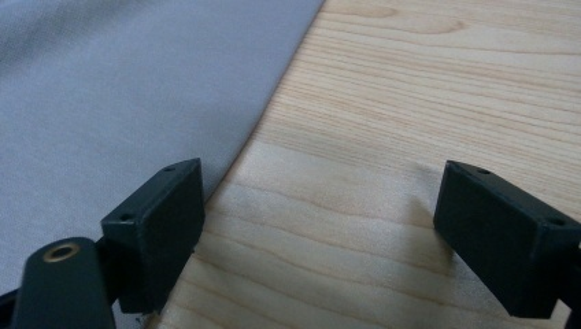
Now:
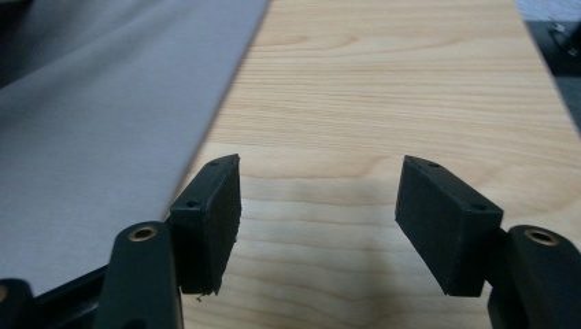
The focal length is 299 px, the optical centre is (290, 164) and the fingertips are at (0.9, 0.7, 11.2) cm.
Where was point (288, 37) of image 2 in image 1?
[373, 7]
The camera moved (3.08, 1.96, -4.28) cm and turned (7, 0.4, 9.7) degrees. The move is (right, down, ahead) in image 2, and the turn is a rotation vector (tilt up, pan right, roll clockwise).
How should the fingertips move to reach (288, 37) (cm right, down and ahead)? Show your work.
Match in image 1: (373, 7)
Lens distortion: small
Corrected for the turn = (373, 7) rotated by (-7, -0.4, -9.7) degrees = (343, 40)
Disparity in x = 343 - 288 = 55 px
Pixels from centre = 343 - 290 = 53 px
Depth = (focal length * move right - pixels from centre * move ahead) / disparity = (299 * 3.08 - 53 * (-4.28)) / 55 = (920.92 - (-226.84)) / 55 = 1147.76 / 55 = 20.9 cm
Right of the camera = (x - centre x) * depth / focal length = (288 - 290) * 20.9 / 299 = -0.1 cm
Down from the camera = (y - centre y) * depth / focal length = (37 - 164) * 20.9 / 299 = -8.9 cm
Offset = (right, down, depth) - fingertips = (-0.1, -8.9, 20.9) - (0.9, 0.7, 11.2) = (-1.0, -9.6, 9.7) cm
Would the fingertips close on that exact spot? no
